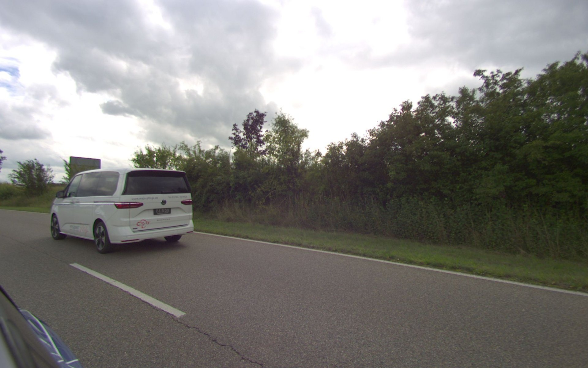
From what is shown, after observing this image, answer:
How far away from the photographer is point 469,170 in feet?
28.5

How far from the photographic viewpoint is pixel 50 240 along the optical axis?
865 cm

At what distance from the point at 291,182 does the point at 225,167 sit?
3453 mm

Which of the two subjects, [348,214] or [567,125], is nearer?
[567,125]

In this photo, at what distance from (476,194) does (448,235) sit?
1441mm

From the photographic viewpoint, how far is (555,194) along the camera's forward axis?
7.39 metres

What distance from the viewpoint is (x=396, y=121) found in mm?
9230

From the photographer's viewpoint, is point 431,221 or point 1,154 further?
point 1,154

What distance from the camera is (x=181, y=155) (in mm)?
15987

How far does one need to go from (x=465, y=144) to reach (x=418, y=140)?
1.24 metres

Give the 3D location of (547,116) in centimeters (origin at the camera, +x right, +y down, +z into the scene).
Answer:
(653, -162, 773)

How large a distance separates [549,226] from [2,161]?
55.9 meters

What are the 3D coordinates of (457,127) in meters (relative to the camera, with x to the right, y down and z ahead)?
(5.23, -1.69, 9.53)

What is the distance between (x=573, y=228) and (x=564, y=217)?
0.90m

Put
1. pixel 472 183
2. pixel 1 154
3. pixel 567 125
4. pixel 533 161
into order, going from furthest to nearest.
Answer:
pixel 1 154
pixel 472 183
pixel 533 161
pixel 567 125

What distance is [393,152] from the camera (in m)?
9.20

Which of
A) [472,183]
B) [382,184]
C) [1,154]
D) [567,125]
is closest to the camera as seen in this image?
[567,125]

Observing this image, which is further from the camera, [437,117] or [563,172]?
[437,117]

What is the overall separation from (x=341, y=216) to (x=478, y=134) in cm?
445

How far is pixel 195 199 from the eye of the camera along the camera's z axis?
6.33m

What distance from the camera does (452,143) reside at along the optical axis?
8385 mm

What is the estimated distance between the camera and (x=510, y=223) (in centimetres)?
750

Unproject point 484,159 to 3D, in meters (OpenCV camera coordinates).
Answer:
(5.34, -0.61, 8.34)
